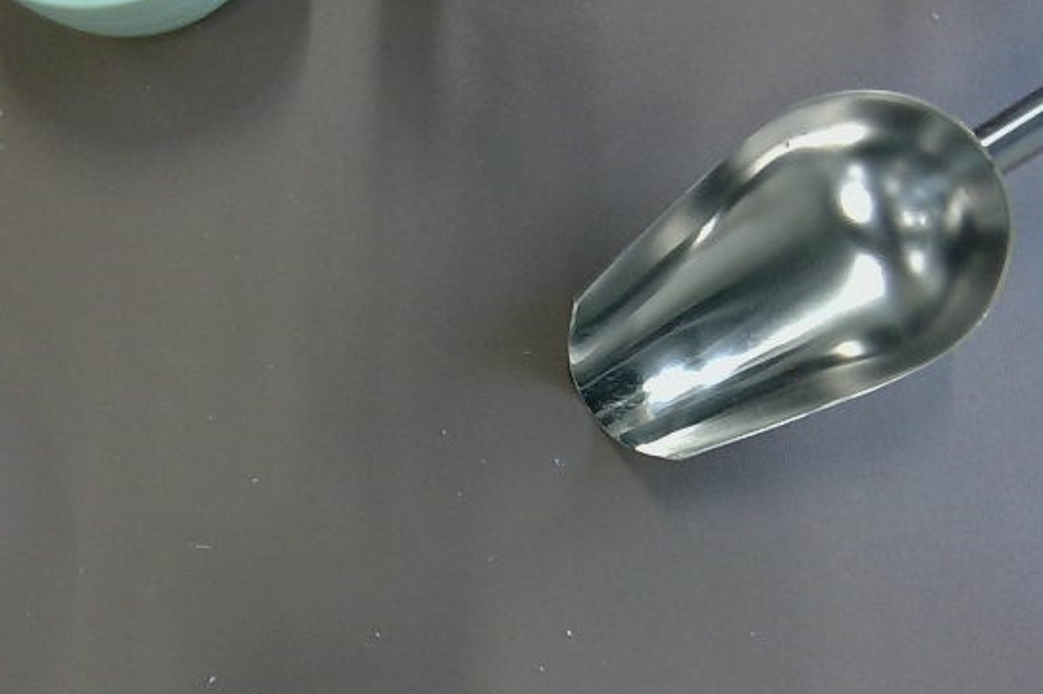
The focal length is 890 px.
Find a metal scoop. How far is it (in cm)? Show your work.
Location: (836, 256)
Endpoints: (762, 129), (873, 387)
Apparent size = sqrt((873 - 762)^2 + (387 - 129)^2) = 281 px
Actual size: about 9.5 cm
Depth = focal length * actual size / apparent size = 890 * 9.5 / 281 = 30.1 cm
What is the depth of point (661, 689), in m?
0.321
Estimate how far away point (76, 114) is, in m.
0.365
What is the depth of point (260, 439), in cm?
34.4
